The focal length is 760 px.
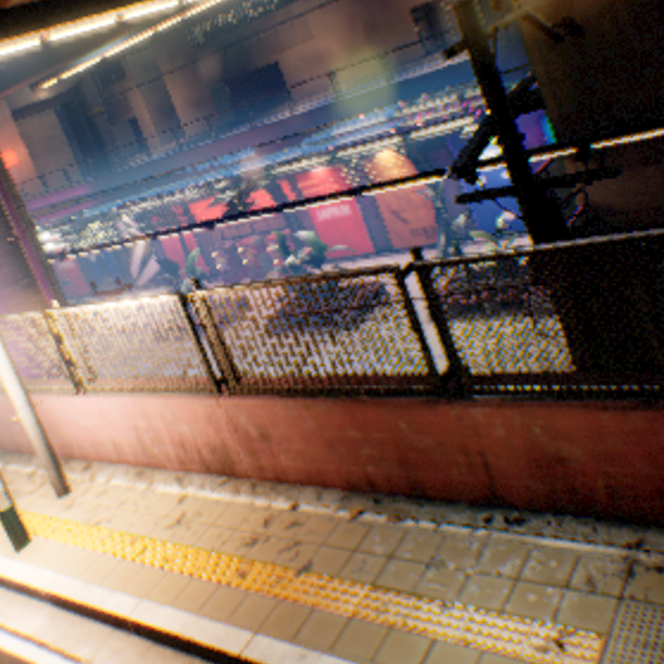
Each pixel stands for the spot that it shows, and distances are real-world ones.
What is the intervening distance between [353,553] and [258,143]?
99.4ft

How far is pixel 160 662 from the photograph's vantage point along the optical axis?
22.2 feet

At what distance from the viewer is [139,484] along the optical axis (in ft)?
30.4

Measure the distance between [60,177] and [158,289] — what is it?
16.2m

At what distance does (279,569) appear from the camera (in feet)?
23.2

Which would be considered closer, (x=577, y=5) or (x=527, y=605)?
(x=527, y=605)

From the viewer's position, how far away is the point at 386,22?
50.6 m

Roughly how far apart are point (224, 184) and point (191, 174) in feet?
19.5

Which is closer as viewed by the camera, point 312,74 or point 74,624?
point 74,624

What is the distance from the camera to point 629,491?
6218 millimetres

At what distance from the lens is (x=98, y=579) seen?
774 centimetres

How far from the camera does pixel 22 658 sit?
7345 millimetres

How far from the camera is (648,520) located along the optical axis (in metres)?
6.27

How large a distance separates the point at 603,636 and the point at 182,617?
3280 millimetres

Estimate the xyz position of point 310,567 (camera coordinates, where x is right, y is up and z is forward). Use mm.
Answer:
(-262, -1949, 6983)

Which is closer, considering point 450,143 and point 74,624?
point 74,624

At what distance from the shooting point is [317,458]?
25.5ft

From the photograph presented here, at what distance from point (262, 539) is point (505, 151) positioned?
4325 mm

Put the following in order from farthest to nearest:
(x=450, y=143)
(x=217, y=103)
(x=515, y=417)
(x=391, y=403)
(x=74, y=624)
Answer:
(x=217, y=103), (x=450, y=143), (x=74, y=624), (x=391, y=403), (x=515, y=417)

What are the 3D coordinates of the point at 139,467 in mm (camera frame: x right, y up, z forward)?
(-2451, -1643, 9554)

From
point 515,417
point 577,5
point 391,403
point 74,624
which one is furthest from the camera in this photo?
point 577,5

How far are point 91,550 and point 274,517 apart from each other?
210cm

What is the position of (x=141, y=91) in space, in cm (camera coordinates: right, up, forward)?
(-1706, 2156, 6401)
